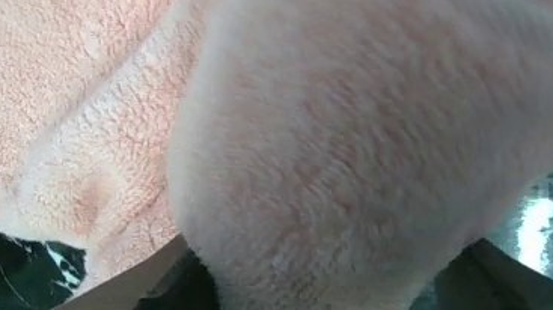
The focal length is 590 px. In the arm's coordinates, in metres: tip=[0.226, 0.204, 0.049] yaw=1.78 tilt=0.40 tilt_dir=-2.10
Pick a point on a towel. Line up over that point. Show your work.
Towel: at (290, 24)
Where the gripper would land: (330, 224)
Offset right in the image ≈ 0.001 m
Offset up in the image ≈ 0.062 m
Image right, in the arm's axes = (cos(yaw), sin(yaw)) = (cos(1.78), sin(1.78)) = (-0.208, 0.978)
Image up, in the arm's axes = (-sin(yaw), cos(yaw)) = (-0.978, -0.208)
Move = offset right × image right + offset up × image up = 0.001 × (-0.208, 0.978) + 0.062 × (-0.978, -0.208) = (-0.061, -0.012) m
Target = tip + move = (0.226, 0.204) + (-0.061, -0.012) = (0.165, 0.192) m
Length of the move = √((-0.061)² + (-0.012)²) = 0.062 m
Lined up to begin with (within 0.02 m)? 0.062 ≥ 0.02, so no
